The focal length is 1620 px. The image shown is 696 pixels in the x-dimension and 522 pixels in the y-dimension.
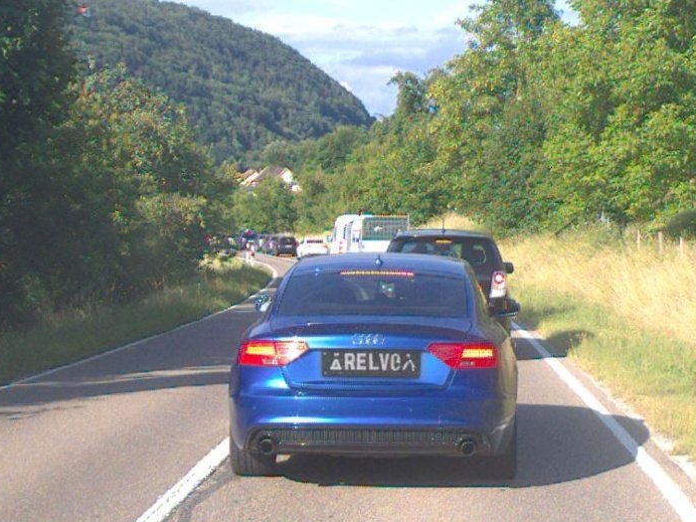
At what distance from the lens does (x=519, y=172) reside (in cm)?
7087

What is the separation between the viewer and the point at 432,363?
949 centimetres

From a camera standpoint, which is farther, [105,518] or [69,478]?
[69,478]

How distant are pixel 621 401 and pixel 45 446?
6070 mm

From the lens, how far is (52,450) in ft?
37.9

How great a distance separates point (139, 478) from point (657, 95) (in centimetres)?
3655

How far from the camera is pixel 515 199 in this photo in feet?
238

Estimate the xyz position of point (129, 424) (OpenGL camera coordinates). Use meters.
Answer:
(-1.71, -1.23, -13.02)

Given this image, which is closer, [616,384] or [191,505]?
[191,505]

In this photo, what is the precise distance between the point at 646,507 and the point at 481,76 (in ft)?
227

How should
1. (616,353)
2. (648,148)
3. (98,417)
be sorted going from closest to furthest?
(98,417)
(616,353)
(648,148)

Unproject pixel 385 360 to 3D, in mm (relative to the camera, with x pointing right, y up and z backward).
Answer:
(231, -566, -9730)

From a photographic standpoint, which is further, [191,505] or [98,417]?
[98,417]

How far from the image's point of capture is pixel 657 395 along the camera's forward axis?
15.6 m

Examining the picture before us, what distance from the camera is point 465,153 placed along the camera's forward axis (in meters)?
78.1

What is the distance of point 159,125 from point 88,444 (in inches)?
1569

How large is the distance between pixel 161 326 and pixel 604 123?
24.5 m

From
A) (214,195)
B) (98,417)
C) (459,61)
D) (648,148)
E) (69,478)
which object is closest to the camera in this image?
(69,478)

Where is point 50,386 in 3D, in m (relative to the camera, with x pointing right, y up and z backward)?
(-2.98, -1.21, -16.66)

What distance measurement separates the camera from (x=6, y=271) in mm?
26504

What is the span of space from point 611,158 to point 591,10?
422cm

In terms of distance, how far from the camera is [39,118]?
20500 millimetres

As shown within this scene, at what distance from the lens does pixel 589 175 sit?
161 ft
